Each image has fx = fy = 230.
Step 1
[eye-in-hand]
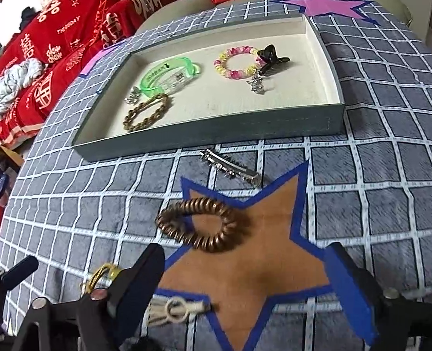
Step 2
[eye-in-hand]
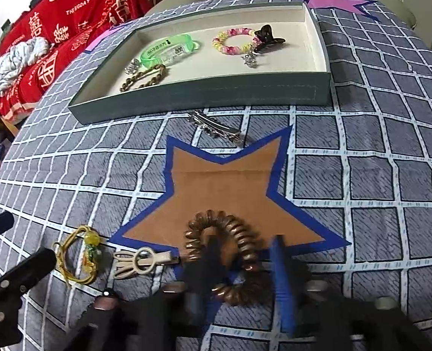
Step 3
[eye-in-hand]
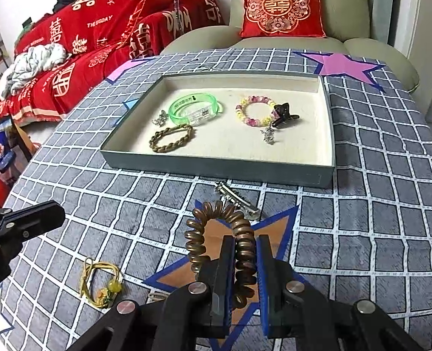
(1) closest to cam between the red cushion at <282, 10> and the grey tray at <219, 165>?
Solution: grey tray
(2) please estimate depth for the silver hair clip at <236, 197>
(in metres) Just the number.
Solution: 0.239
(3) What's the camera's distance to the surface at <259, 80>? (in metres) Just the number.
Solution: 0.371
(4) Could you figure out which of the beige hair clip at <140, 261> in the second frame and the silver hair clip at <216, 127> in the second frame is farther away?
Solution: silver hair clip
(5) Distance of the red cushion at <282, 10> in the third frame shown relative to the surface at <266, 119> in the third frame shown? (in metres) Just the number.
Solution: 0.915
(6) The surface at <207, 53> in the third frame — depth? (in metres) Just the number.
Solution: 0.558
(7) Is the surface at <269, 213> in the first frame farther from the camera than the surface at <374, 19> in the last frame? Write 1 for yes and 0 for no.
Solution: 0
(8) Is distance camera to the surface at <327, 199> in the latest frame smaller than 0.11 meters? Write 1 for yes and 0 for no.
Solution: 0
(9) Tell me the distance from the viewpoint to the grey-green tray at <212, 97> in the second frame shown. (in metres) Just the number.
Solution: 0.199
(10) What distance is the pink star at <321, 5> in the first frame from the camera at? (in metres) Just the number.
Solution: 0.340
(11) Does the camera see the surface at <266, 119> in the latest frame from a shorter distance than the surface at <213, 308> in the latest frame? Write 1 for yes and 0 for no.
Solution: 0
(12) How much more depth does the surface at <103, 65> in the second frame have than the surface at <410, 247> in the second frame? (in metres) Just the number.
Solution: 0.187
